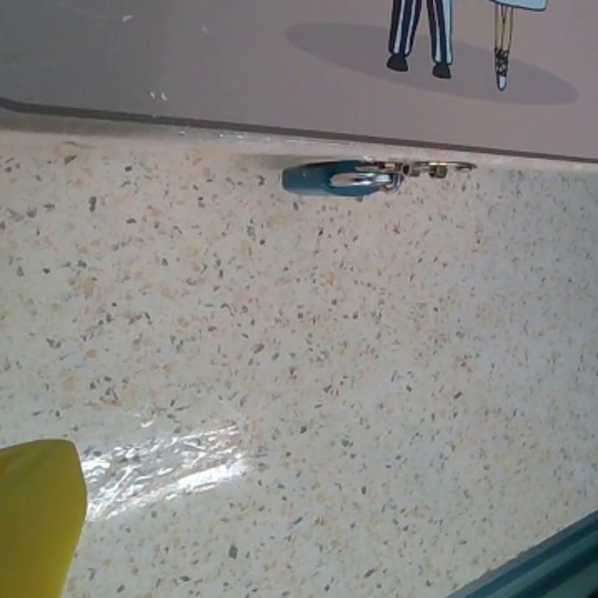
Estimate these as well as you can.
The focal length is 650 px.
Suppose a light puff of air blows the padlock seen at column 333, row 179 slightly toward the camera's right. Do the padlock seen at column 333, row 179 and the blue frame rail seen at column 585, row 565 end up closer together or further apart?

closer together

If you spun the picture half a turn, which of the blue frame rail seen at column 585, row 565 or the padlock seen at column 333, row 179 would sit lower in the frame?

the padlock

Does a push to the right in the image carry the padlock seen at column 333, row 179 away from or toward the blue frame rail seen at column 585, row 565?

toward

